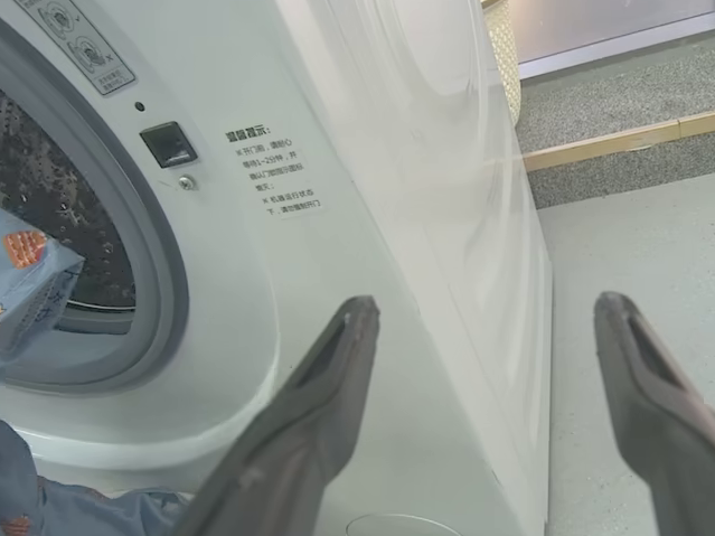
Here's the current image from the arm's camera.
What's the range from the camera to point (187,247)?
Approx. 34.2 cm.

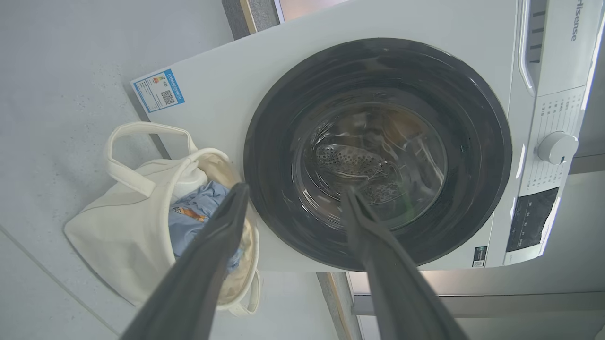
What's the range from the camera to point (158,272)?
Approx. 32.2 cm.

